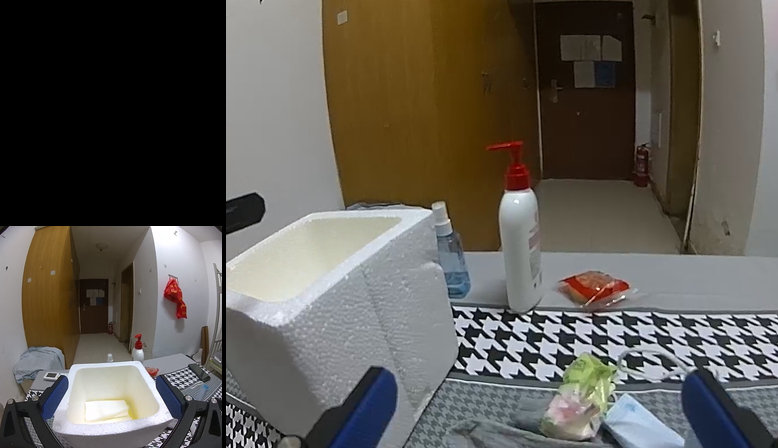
Q1. Quick one: depth of the red packet at (596, 288)?
A1. Approximately 41.1 centimetres

Q2. Can you measure the pump bottle at (520, 247) to the light blue face mask at (647, 445)?
A2. Approximately 24.3 centimetres

Q3. How far into the scene is the blue spray bottle at (452, 253), counting from the camera?
A3. Approximately 45.3 centimetres

